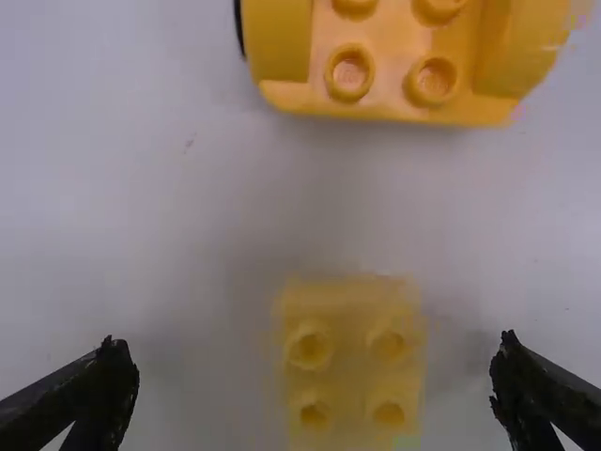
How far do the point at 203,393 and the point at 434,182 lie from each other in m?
0.09

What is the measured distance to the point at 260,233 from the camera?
9.7 centimetres

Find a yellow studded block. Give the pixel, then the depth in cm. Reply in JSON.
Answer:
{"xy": [353, 361], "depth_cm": 8.4}

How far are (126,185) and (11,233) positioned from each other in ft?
0.11

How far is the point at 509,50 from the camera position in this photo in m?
0.06

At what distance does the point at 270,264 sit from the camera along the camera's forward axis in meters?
0.10

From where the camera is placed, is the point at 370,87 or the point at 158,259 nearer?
the point at 370,87

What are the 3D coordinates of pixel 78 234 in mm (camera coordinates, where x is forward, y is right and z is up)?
(97, -62, -1)

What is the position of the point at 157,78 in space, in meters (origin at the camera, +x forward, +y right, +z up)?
(0.090, -0.037, 0.037)

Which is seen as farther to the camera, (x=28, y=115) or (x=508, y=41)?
(x=28, y=115)

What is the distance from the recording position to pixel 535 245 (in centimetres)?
9.7

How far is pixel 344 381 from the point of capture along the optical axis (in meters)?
0.09

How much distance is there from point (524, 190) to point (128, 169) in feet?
0.34

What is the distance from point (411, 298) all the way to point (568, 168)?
52 millimetres

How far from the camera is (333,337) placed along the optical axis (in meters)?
0.08

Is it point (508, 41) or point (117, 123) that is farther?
point (117, 123)

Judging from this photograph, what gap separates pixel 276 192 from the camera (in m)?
0.10

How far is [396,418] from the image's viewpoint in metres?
0.09
